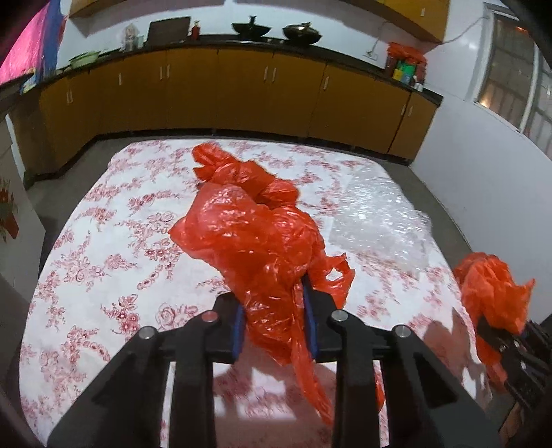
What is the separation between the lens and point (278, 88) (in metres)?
1.265

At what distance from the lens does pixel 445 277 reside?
0.730 ft

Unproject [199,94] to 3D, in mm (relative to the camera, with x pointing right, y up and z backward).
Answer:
(-534, 932, -1229)

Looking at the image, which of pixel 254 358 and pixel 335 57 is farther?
pixel 335 57

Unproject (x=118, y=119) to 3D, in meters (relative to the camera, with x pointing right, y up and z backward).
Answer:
(-1.274, 0.862, -1.208)

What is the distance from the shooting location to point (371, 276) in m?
0.210

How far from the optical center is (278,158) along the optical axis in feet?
1.153

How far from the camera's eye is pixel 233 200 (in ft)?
0.322

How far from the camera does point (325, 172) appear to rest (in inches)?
13.64

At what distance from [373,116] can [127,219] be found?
70.93 inches

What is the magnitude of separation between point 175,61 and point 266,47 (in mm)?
630

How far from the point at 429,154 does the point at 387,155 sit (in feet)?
1.443

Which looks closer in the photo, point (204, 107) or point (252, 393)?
point (252, 393)

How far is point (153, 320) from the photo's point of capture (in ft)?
0.468

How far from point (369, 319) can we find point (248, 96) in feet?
5.020

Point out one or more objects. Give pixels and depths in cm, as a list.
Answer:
- floral table (104, 241): 18.1 cm
- crumpled red plastic bag (255, 238): 9.0 cm

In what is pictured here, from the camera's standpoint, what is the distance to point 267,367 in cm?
13.4

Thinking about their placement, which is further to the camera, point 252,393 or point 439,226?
point 439,226
